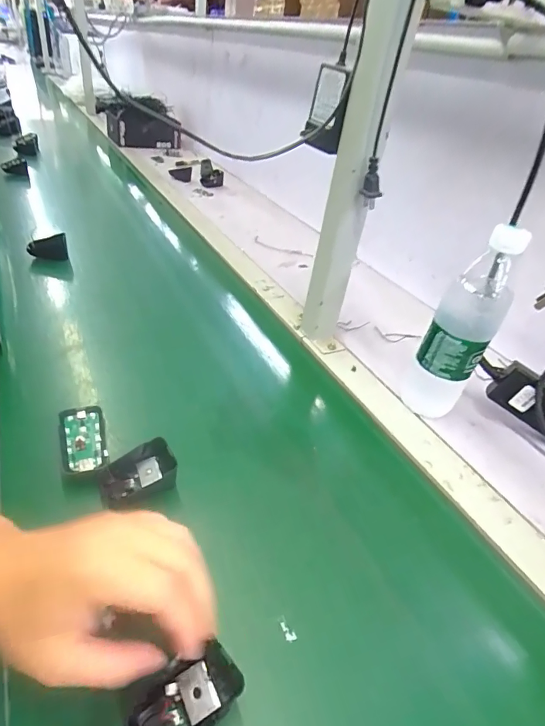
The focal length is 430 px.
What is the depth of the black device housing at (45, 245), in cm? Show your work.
Edges: (26, 248), (67, 248)
Real size ≈ 7.7 cm
Apparent size = 67 − 26 = 41 px
Distance = focal length × real size / apparent size = 430 × 7.7 / 41 = 80.8 cm
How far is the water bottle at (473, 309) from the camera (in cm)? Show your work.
Edges: (520, 227), (415, 413)
Real size ≈ 24.1 cm
Apparent size = √((520 − 415)² + (413 − 227)²) = 214 px
Distance = focal length × real size / apparent size = 430 × 24.1 / 214 = 48.4 cm
